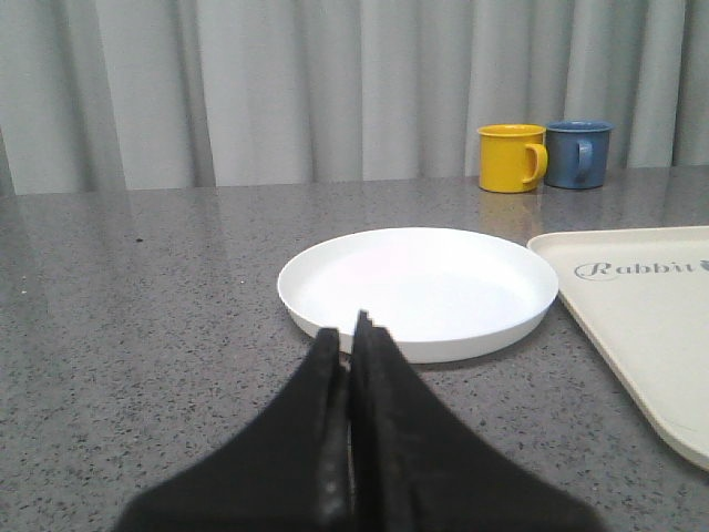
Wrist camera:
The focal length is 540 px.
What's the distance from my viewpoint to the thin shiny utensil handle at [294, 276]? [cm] no thin shiny utensil handle in this image
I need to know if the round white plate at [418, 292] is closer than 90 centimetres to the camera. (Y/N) Y
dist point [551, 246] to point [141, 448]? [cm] 33.4 centimetres
